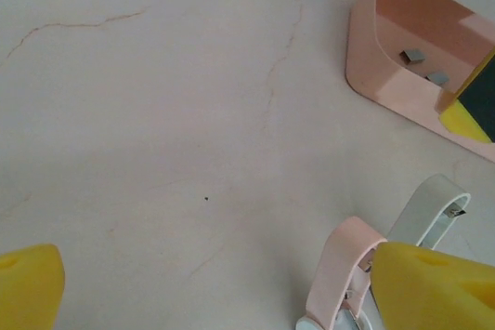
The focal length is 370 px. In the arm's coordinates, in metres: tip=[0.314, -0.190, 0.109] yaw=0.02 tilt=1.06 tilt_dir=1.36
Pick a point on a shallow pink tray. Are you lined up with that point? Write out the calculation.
Shallow pink tray: at (399, 14)
Where the gripper would land if lowered straight down: (143, 304)
Error right in the image ≈ 0.222 m
Error up in the image ≈ 0.261 m
Image right, in the arm's axes = (cos(yaw), sin(yaw)) = (cos(0.02), sin(0.02)) = (1.000, 0.020)
Image up, in the arm's axes = (-sin(yaw), cos(yaw)) = (-0.020, 1.000)
Move = error right · image right + error up · image up = 0.222 · (1.000, 0.020) + 0.261 · (-0.020, 1.000) = (0.217, 0.265) m
Goal = tip + move = (0.314, -0.190) + (0.217, 0.265) = (0.531, 0.075) m
Distance to move = √(0.217² + 0.265²) = 0.343 m
Lined up (within 0.02 m)? 0.343 ≥ 0.02, so no
